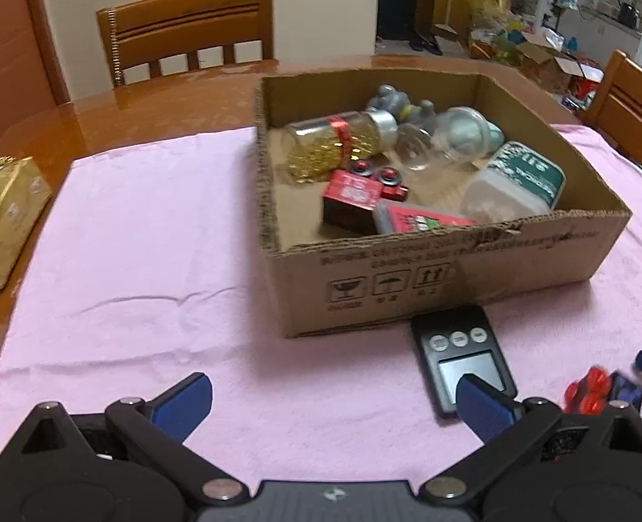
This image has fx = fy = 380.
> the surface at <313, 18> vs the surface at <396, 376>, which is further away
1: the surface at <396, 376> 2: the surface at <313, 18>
2
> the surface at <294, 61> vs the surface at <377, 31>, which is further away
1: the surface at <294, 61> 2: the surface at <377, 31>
2
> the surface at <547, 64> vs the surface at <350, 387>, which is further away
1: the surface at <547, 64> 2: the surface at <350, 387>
1
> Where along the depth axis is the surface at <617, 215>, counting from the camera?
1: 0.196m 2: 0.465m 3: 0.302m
1
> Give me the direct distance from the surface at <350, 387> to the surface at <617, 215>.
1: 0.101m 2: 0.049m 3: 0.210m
3
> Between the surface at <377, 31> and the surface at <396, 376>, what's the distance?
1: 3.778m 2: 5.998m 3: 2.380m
1
